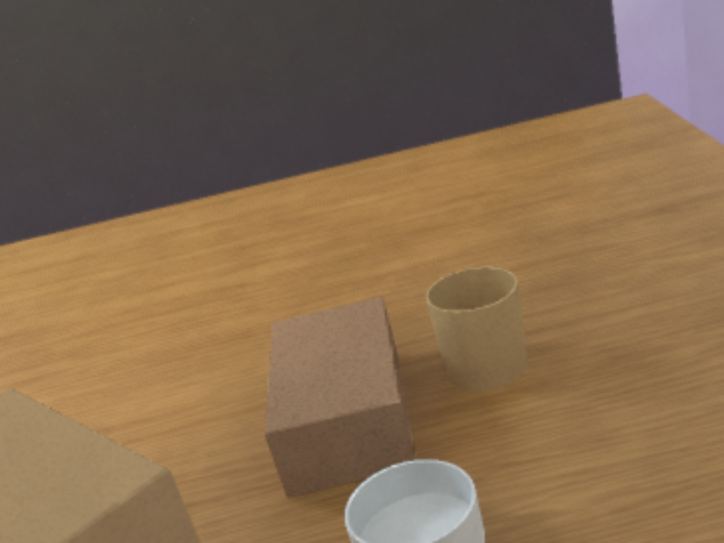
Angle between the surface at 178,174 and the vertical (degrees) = 0
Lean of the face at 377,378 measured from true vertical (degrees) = 90
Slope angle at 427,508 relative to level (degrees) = 0
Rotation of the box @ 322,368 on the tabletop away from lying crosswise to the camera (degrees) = 87
